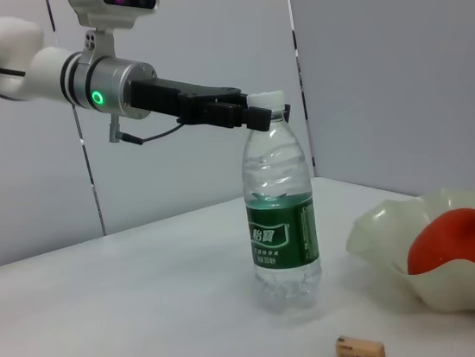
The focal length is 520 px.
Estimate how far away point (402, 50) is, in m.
0.712
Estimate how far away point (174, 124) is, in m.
0.894
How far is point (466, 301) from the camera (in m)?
0.408
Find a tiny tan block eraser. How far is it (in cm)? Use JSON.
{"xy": [358, 355], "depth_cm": 36.9}
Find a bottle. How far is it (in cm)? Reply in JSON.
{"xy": [276, 174], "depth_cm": 44.5}
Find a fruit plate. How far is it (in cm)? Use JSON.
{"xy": [382, 238], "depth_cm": 53.5}
